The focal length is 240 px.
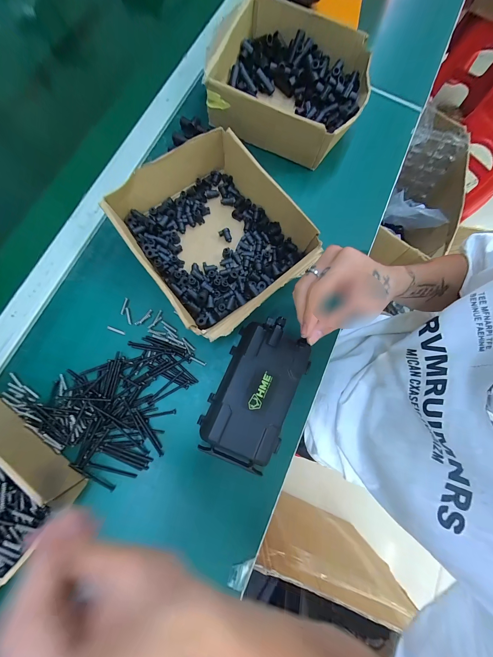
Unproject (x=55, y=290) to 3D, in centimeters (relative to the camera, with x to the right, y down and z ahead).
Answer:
(-27.4, -5.4, 34.4)

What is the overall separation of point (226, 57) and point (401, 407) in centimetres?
67.9

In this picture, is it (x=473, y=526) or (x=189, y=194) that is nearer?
(x=473, y=526)

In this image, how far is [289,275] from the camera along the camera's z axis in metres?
0.31

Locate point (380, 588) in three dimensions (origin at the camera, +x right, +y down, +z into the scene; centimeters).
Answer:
(31.5, 61.4, 56.4)

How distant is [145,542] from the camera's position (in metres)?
0.29

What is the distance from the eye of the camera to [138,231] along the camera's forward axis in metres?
0.34

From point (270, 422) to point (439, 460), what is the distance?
19.6 cm

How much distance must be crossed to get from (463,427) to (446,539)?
0.11m

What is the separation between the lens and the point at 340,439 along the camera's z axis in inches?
15.86

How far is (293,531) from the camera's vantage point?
2.087ft

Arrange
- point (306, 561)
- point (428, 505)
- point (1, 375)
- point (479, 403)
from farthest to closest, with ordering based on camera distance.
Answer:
point (306, 561), point (1, 375), point (428, 505), point (479, 403)

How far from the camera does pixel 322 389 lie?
0.43 metres

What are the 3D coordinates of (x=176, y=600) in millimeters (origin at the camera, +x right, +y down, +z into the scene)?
(-45, 175, 154)

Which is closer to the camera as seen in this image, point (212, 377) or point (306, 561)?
point (212, 377)

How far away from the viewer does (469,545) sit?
216 mm

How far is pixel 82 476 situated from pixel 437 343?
455 millimetres

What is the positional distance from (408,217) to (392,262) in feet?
0.64

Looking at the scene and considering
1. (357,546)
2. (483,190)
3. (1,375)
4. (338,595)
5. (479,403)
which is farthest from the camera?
(483,190)

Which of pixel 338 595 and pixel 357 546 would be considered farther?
pixel 357 546

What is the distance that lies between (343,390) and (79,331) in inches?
16.61

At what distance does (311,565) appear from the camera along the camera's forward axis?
536 mm

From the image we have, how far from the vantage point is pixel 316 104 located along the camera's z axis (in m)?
0.41
